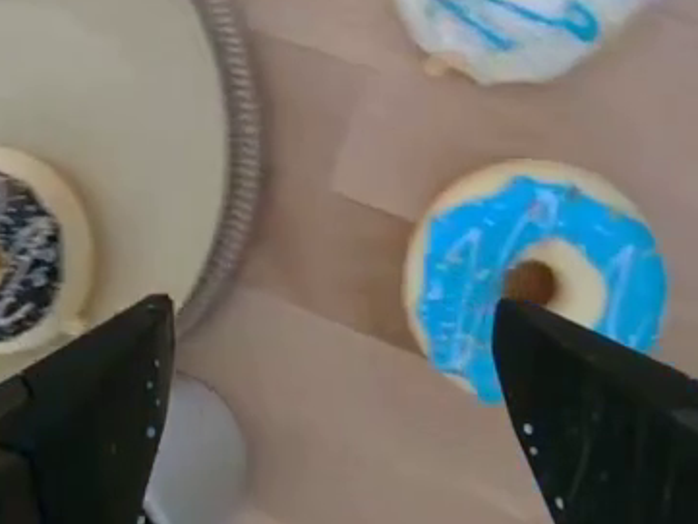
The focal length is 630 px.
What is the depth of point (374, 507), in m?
0.252
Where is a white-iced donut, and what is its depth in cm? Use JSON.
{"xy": [501, 26], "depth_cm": 19.0}
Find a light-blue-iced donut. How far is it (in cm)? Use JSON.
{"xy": [530, 213], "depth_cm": 19.5}
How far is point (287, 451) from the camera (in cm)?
25.9
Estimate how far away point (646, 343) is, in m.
0.192
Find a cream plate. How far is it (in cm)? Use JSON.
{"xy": [2, 26], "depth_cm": 25.7}
